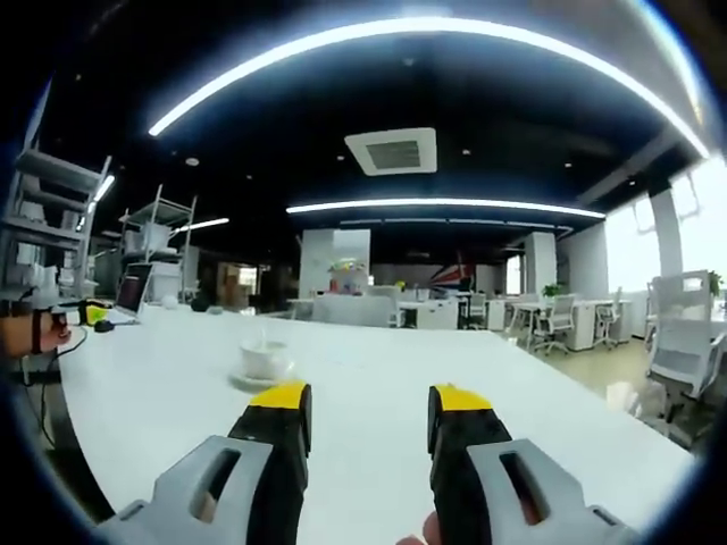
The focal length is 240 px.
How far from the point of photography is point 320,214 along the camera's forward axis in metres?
4.87

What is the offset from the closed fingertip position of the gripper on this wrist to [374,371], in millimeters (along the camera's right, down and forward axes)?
(1, 166, 384)

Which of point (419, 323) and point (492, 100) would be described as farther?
point (419, 323)

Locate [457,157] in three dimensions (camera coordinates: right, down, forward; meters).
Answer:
(1.115, -1.474, 2.628)

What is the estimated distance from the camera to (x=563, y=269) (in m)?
4.83

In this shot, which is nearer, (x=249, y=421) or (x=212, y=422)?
(x=249, y=421)

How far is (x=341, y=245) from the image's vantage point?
451.0 centimetres

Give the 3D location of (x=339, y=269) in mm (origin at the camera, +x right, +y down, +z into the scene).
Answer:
(-542, -81, 4377)

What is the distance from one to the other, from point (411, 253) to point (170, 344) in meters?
5.08

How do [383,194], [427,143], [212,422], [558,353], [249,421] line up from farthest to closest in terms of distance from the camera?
1. [383,194]
2. [558,353]
3. [427,143]
4. [212,422]
5. [249,421]

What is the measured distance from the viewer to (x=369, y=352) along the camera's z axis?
0.68 m

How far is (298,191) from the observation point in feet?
12.26

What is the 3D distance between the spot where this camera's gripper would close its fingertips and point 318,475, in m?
0.16

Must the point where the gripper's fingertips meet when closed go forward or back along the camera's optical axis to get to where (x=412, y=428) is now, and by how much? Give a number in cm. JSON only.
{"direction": "forward", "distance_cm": 14.3}

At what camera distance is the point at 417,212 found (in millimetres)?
4695

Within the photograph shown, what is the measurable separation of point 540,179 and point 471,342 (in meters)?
3.40

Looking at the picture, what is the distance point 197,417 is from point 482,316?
565.7cm

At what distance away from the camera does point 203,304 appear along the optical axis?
1.27 meters

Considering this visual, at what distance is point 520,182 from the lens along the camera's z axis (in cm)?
292.6

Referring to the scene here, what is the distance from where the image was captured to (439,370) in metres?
0.51

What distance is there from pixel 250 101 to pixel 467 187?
321.1cm

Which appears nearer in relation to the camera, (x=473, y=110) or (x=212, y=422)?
(x=212, y=422)

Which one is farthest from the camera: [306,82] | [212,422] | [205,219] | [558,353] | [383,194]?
[205,219]

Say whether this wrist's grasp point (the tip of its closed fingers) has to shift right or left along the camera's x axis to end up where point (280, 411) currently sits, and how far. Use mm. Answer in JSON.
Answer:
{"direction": "left", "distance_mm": 45}

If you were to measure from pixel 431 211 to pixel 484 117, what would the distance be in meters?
2.82

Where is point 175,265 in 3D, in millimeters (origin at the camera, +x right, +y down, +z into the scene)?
(-2266, -105, 2145)

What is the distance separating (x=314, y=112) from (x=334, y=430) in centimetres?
254.8
